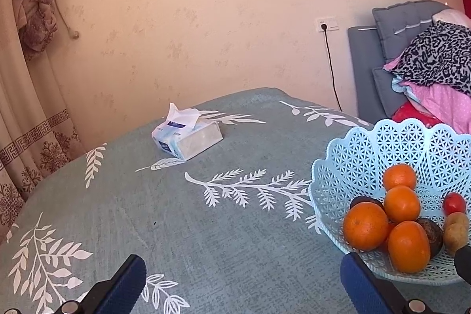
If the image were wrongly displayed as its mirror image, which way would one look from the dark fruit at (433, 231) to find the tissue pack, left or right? right
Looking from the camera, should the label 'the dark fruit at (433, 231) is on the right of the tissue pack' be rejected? no
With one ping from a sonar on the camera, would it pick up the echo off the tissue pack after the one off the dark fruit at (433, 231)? yes
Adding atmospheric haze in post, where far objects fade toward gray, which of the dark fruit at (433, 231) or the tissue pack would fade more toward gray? the tissue pack
